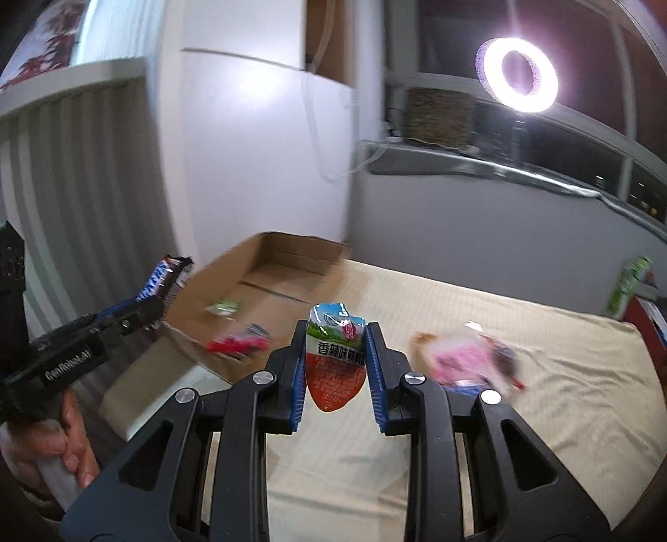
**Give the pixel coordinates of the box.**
292,267

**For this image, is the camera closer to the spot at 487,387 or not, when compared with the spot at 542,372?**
Yep.

